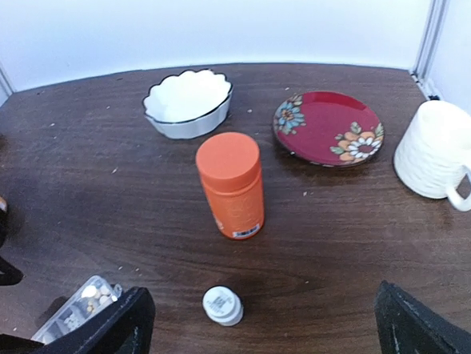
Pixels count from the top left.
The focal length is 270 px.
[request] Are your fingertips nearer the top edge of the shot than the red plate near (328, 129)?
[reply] No.
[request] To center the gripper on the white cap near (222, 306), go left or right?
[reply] Left.
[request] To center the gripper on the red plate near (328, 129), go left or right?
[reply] Right.
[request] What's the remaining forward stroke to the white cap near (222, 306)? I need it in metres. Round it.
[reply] 0.06 metres forward.
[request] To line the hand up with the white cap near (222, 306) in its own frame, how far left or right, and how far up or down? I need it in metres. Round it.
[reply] The gripper should go 0.03 metres left and 0.09 metres down.
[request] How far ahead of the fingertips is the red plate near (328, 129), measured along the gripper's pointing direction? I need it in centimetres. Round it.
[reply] Estimated 30 centimetres.
